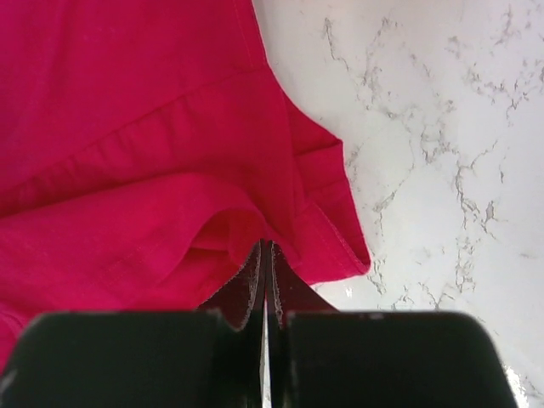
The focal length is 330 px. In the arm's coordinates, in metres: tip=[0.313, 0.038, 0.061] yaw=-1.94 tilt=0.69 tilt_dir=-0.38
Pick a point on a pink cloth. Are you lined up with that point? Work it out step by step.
Pink cloth: at (157, 150)
Going straight down, the gripper lands at: (266, 237)
Error right in the image ≈ -0.058 m
Error up in the image ≈ 0.044 m
Image right, in the arm's axes = (cos(yaw), sin(yaw)) = (cos(-1.94), sin(-1.94)) = (-0.361, -0.933)
Image up, in the arm's axes = (-sin(yaw), cos(yaw)) = (0.933, -0.361)
Move = error right * image right + error up * image up = -0.058 * (-0.361, -0.933) + 0.044 * (0.933, -0.361) = (0.062, 0.038) m
New position = tip + move = (0.313, 0.038) + (0.062, 0.038) = (0.375, 0.076) m
Length of the move = sqrt(0.062^2 + 0.038^2) = 0.073 m
Lined up (within 0.02 m)? 0.073 >= 0.02, so no
